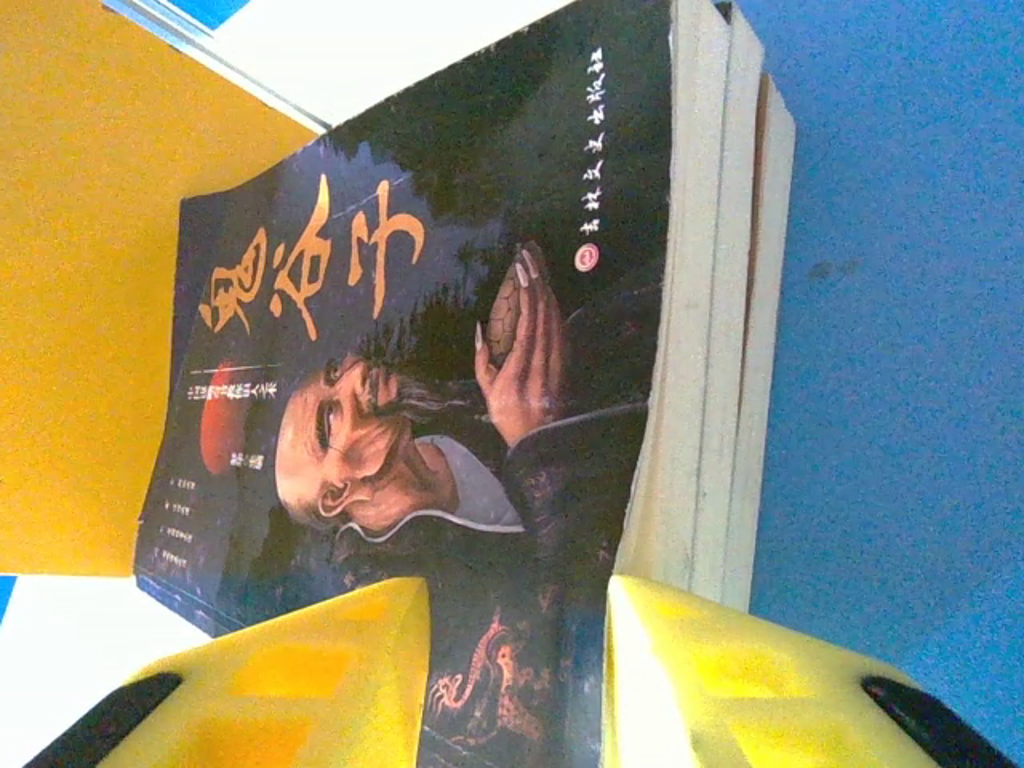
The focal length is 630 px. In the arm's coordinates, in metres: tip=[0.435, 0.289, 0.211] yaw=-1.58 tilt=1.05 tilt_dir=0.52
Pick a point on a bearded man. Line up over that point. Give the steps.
Bearded man: at (375, 448)
Going straight down, the gripper lands at: (543, 610)
Gap right in the picture ≈ -0.044 m
Gap up in the picture ≈ 0.034 m
Picture right, in the arm's axes = (cos(yaw), sin(yaw)) = (cos(-1.58), sin(-1.58)) = (-0.009, -1.000)
Picture up, in the arm's axes = (-sin(yaw), cos(yaw)) = (1.000, -0.009)
Move = gap right × picture right + gap up × picture up = -0.044 × (-0.009, -1.000) + 0.034 × (1.000, -0.009) = (0.034, 0.044) m
New position = tip + move = (0.435, 0.289) + (0.034, 0.044) = (0.469, 0.333) m
Distance to move = √(0.034² + 0.044²) = 0.056 m
Lined up before moving (within 0.02 m)? 0.056 ≥ 0.02, so no
